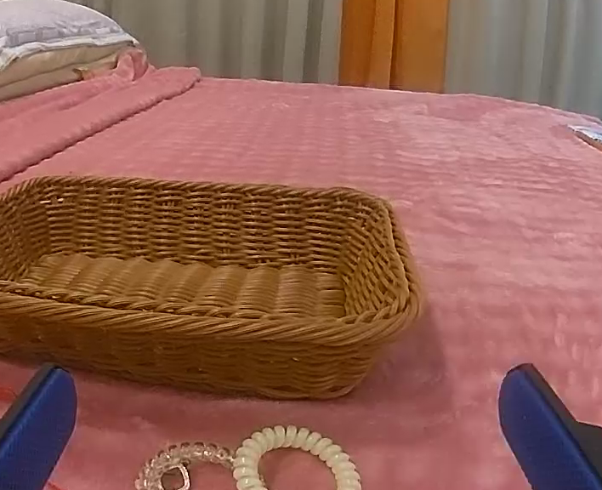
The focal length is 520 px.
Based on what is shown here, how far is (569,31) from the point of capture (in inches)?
70.15

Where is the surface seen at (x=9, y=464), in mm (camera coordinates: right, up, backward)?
(-51, -39, -76)

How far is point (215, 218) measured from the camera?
0.383 m

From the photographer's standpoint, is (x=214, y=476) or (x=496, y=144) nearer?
(x=214, y=476)

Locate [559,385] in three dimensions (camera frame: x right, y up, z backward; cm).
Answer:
(14.9, -8.2, -26.9)

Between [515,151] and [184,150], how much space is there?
0.518m

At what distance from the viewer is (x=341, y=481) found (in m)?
0.206

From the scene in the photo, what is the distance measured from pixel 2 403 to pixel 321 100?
1.013 m

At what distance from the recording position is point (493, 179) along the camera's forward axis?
0.635 m

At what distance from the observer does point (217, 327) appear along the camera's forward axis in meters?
0.217

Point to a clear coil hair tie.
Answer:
[196, 489]

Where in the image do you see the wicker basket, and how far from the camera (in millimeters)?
(158, 349), 241 millimeters

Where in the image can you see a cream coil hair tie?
(298,481)

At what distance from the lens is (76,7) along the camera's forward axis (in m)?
1.224

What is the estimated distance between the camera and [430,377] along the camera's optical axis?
27.9 centimetres

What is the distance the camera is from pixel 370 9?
1.869m

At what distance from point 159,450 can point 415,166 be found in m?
0.541

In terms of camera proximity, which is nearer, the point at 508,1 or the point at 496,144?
the point at 496,144

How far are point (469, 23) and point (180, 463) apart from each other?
6.701 feet

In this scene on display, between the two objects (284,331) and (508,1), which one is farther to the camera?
(508,1)
